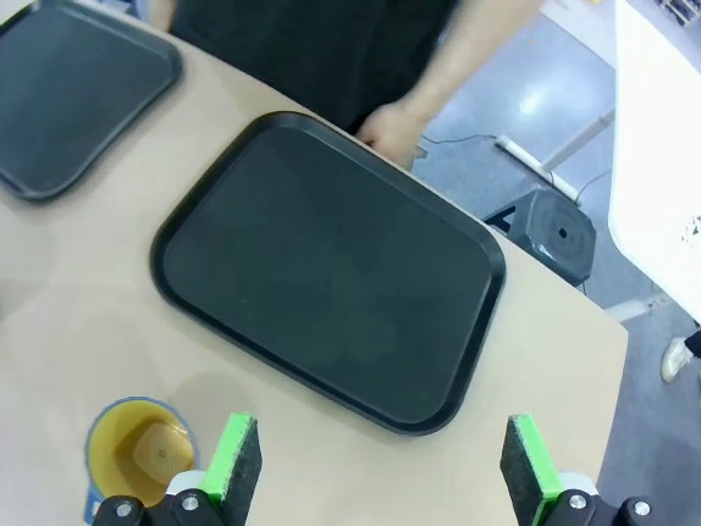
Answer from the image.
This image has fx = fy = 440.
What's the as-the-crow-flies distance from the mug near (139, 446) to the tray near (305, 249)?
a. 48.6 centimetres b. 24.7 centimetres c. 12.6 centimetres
b
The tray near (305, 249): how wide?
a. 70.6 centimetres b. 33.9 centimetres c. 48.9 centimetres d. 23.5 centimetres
b
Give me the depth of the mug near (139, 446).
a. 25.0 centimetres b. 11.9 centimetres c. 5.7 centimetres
a
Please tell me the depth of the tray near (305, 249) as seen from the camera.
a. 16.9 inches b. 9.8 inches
a
